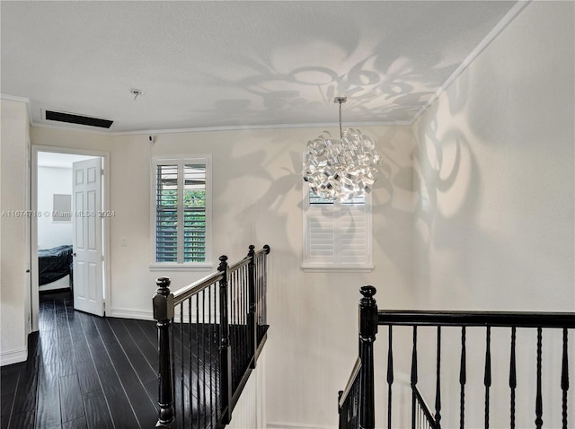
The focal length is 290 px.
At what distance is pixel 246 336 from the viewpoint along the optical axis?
296 centimetres

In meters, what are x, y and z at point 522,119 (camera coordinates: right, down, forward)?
(1.41, -0.57, 1.77)

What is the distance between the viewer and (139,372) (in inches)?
109

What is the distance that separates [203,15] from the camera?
187 centimetres

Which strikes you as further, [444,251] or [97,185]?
[97,185]

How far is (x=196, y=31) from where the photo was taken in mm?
2027

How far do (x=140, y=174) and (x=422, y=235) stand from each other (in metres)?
3.99

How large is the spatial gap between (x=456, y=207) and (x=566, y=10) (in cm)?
154

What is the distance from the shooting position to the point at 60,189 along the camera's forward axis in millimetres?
6945

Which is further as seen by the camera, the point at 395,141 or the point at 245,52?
the point at 395,141

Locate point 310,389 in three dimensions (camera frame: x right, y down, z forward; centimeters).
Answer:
(32, 243, 407)

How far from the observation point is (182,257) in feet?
14.0

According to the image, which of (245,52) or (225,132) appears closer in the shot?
(245,52)

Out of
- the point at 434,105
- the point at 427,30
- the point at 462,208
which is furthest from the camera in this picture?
the point at 434,105

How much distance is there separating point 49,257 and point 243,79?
552 cm

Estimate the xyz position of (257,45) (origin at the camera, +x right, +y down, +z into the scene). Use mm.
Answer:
(-224, -1258, 2186)

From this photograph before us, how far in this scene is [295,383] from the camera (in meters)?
4.09

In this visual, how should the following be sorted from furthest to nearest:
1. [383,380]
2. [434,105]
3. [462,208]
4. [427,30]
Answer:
1. [383,380]
2. [434,105]
3. [462,208]
4. [427,30]

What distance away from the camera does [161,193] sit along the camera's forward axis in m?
4.32

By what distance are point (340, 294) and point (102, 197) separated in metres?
3.71

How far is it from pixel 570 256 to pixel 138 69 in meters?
3.23

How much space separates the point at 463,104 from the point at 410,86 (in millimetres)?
586

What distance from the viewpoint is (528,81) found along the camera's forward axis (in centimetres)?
170
